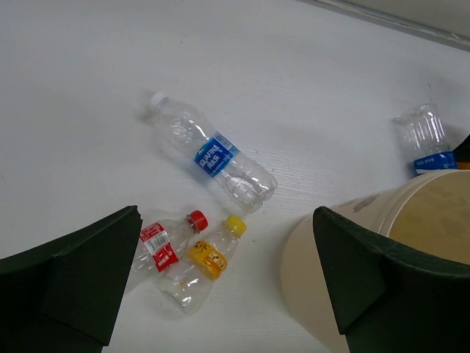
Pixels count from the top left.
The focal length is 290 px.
how long the bottle at (186, 283) is in millimeters? A rough figure will do. Number only. Answer: 142
the bottle at (186, 283) how wide
[millimeters] A rough figure will do. Number only. Answer: 53
At what distance from the camera does the white cap at (156, 101) appear in millimeters? A rough figure will do. Number only. Answer: 419
camera to the bottle at (186, 283) distance pls
[millimeters] A rough figure will do. Number only. Answer: 385
